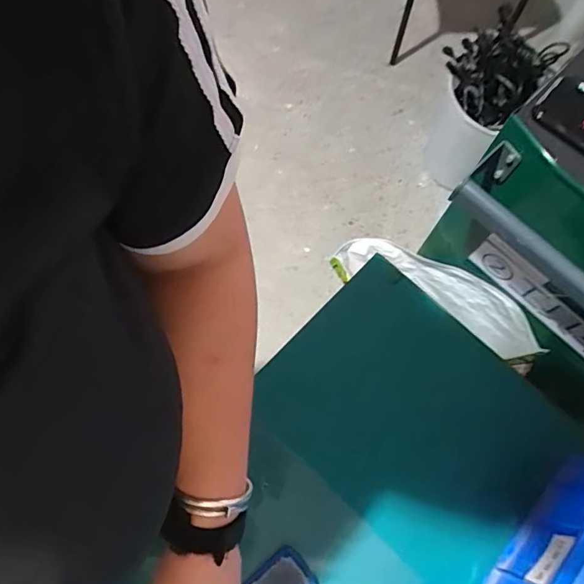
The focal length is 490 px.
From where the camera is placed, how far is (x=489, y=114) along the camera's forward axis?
1.274 meters

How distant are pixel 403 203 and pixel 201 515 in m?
1.248

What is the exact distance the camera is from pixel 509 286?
780 mm

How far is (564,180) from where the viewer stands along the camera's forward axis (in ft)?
1.938

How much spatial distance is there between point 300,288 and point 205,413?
1.067m

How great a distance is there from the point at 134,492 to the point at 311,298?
121.4cm

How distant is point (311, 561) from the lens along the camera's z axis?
56.7 cm

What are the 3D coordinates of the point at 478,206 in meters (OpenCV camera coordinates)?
(0.224, -0.102, 0.595)

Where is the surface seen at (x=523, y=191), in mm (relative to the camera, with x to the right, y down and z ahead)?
(299, -130, 640)

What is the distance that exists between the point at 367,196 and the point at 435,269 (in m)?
0.625

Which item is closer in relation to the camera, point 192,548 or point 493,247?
point 192,548

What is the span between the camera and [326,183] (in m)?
1.505

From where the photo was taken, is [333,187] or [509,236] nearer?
[509,236]

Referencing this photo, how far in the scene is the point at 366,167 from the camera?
4.870ft

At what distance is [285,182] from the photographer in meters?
1.512

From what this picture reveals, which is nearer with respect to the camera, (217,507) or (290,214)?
(217,507)

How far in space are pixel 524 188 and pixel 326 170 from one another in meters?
0.949

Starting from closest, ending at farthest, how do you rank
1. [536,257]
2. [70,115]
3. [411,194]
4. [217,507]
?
[70,115] < [217,507] < [536,257] < [411,194]

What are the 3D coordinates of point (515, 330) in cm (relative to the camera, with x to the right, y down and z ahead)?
(37.5, 6.5, 82.9)

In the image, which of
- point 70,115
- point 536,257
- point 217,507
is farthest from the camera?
point 536,257

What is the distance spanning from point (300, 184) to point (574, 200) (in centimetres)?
99.9

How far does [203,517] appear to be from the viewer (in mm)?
348

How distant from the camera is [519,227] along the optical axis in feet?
1.906
